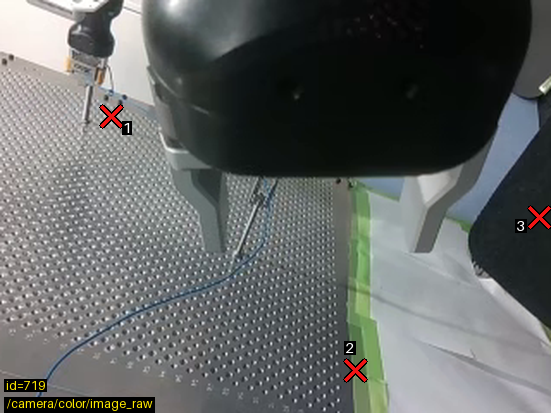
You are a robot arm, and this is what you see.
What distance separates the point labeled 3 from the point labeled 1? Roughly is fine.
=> The distance is about 876 mm.
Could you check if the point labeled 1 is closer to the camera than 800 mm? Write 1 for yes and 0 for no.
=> 0
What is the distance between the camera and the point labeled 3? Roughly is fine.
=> Estimated at 1036 mm.
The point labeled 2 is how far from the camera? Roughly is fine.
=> Somewhere near 743 mm.
